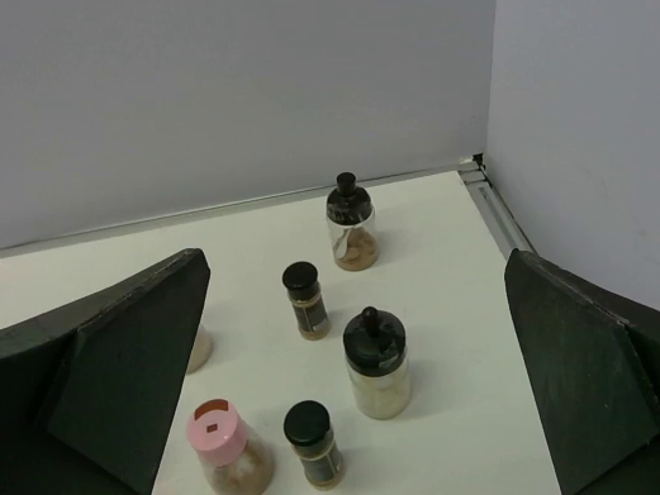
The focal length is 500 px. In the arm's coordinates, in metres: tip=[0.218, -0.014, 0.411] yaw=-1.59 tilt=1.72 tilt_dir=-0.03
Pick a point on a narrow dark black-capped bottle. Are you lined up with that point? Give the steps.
Narrow dark black-capped bottle: pixel (308, 426)
Spot straight below the gripper: below the image
Gap right in the image ~ -0.077 m
Gap up in the image ~ 0.093 m
Image right, in the arm's axes = (cos(yaw), sin(yaw)) = (cos(-1.59), sin(-1.59)) = (-0.019, -1.000)
Image up, in the arm's axes = (-sin(yaw), cos(yaw)) = (1.000, -0.019)
Move = gap right * image right + gap up * image up = -0.077 * (-0.019, -1.000) + 0.093 * (1.000, -0.019) = (0.094, 0.075) m
New position = tip + move = (0.218, -0.014) + (0.094, 0.075) = (0.312, 0.061) m
Length of the move = sqrt(0.094**2 + 0.075**2) = 0.120 m
Lined up (within 0.02 m)? 0.120 >= 0.02, so no
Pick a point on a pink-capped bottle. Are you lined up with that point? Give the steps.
Pink-capped bottle: pixel (234, 457)
Spot straight below the gripper: below the image
Gap right in the image ~ -0.145 m
Gap up in the image ~ 0.077 m
Image right, in the arm's axes = (cos(yaw), sin(yaw)) = (cos(-1.59), sin(-1.59)) = (-0.019, -1.000)
Image up, in the arm's axes = (-sin(yaw), cos(yaw)) = (1.000, -0.019)
Move = gap right * image right + gap up * image up = -0.145 * (-0.019, -1.000) + 0.077 * (1.000, -0.019) = (0.080, 0.144) m
New position = tip + move = (0.218, -0.014) + (0.080, 0.144) = (0.298, 0.130) m
Length of the move = sqrt(0.080**2 + 0.144**2) = 0.165 m
Lined up (within 0.02 m)? 0.165 >= 0.02, so no
